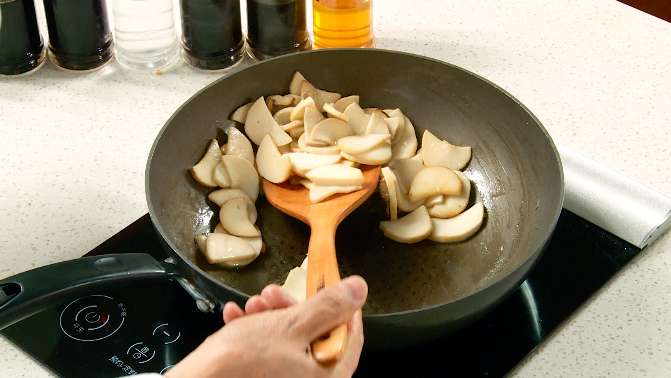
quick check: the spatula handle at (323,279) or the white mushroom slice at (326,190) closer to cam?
The spatula handle.
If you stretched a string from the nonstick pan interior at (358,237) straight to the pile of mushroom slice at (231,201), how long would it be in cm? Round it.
10 cm.
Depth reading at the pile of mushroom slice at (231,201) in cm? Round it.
67 cm.
